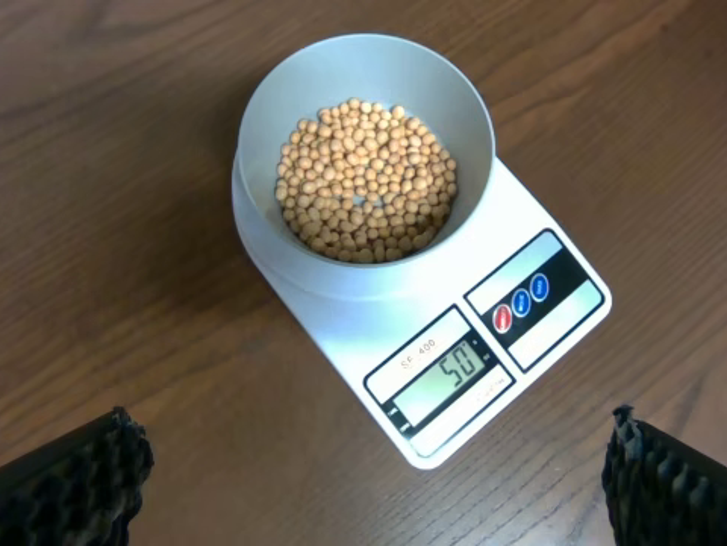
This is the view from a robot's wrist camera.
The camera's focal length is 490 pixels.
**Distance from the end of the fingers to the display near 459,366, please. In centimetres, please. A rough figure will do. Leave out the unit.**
18

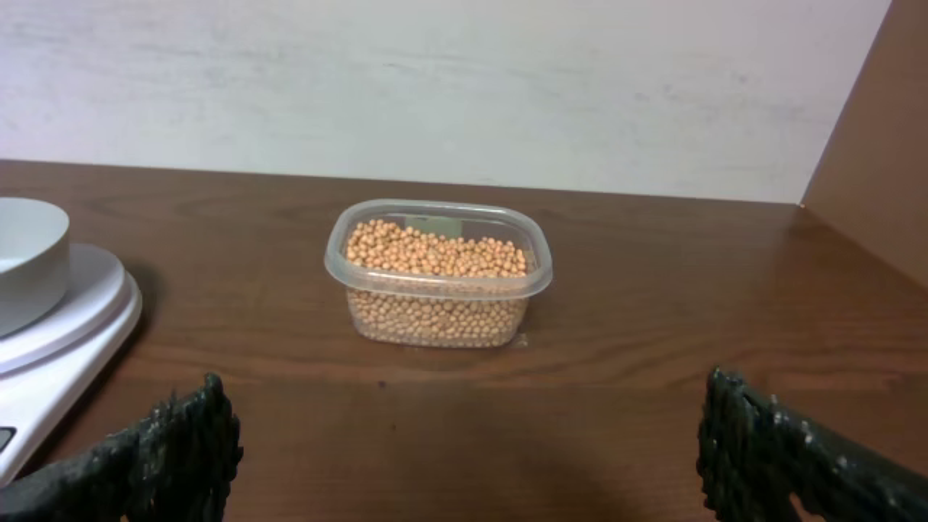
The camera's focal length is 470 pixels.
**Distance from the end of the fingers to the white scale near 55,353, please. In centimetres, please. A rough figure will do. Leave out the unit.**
30

